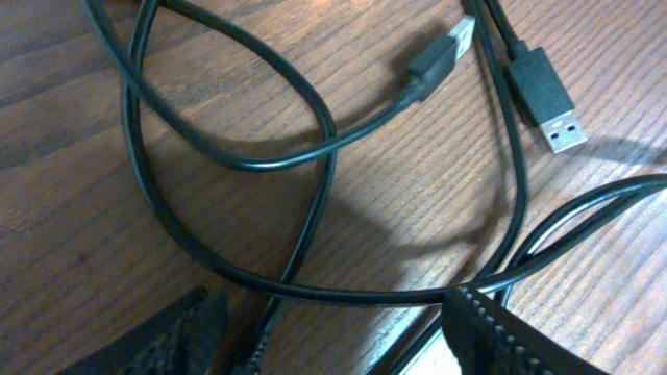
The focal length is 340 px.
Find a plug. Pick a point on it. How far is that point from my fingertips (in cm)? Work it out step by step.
Where the fingertips would meet: at (332, 307), depth ≈ 9.5 cm
Plug: at (545, 104), depth ≈ 12.8 cm
Forward = object depth - fingertip depth = 12.8 - 9.5 = 3.3 cm
Right of the fingertips ≈ 8.1 cm
Down from the fingertips ≈ -6.6 cm
Distance = √(forward² + right² + down²) = √(3.3² + 8.1² + (-6.6)²) = 11.0 cm
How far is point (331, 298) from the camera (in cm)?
10.3
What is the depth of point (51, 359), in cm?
9.0
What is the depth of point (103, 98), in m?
0.10
